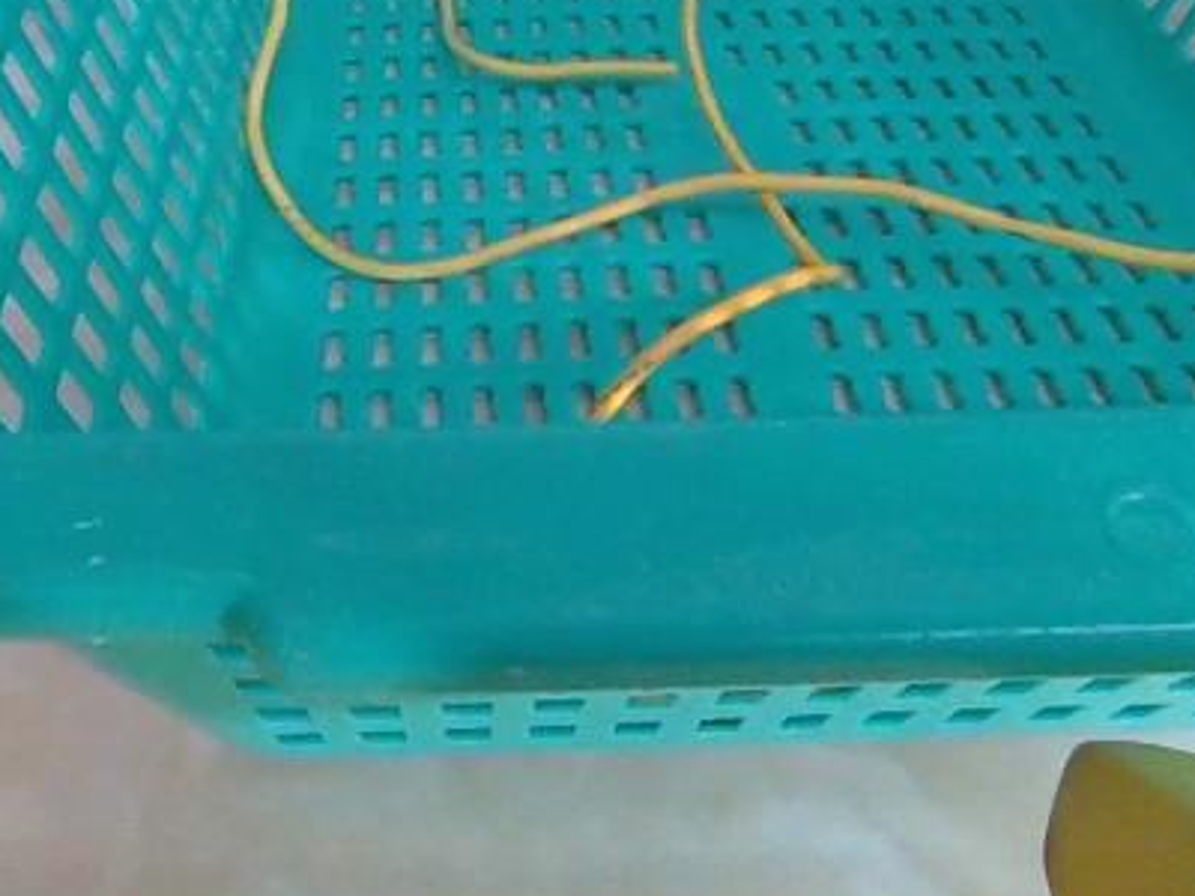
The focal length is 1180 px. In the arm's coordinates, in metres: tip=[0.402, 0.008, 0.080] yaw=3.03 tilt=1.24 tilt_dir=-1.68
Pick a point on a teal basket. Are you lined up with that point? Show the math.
Teal basket: pixel (1169, 479)
Spot straight below the gripper: (465, 799)
Gap right in the picture ≈ 0.044 m
Gap up in the picture ≈ 0.005 m
Picture right, in the arm's axes = (cos(yaw), sin(yaw)) = (cos(3.03), sin(3.03)) = (-0.994, 0.111)
Picture up, in the arm's axes = (-sin(yaw), cos(yaw)) = (-0.111, -0.994)
Move = gap right × picture right + gap up × picture up = 0.044 × (-0.994, 0.111) + 0.005 × (-0.111, -0.994) = (-0.044, 0.000) m
New position = tip + move = (0.402, 0.008) + (-0.044, 0.000) = (0.358, 0.008) m
Length of the move = √((-0.044)² + 0.000²) = 0.044 m
Lined up (within 0.02 m)? 0.044 ≥ 0.02, so no
